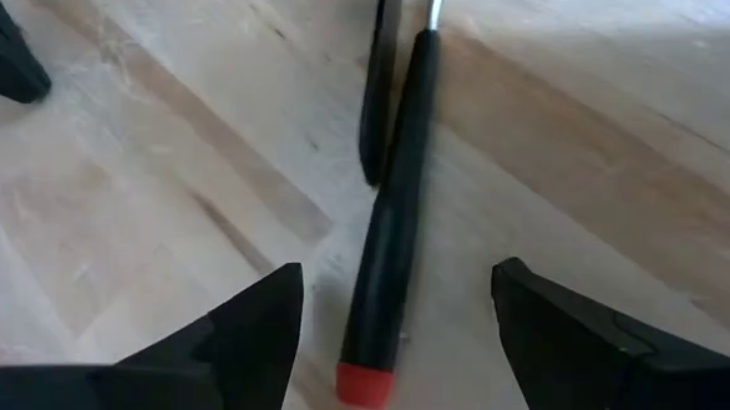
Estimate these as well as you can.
Distance, the red end cap at (363, 385) to the slim dark-handled screwdriver at (389, 233)?
a) 0.9 inches
b) 1.5 inches

b)

I want to know how far the red end cap at (363, 385) is from the camera.
a) 8.5 inches
b) 39.3 inches
c) 3.9 inches
d) 18.3 inches

c)

Give me the depth of the slim dark-handled screwdriver at (389, 233).
a) 13.7 inches
b) 4.3 inches
c) 7.7 inches

b)

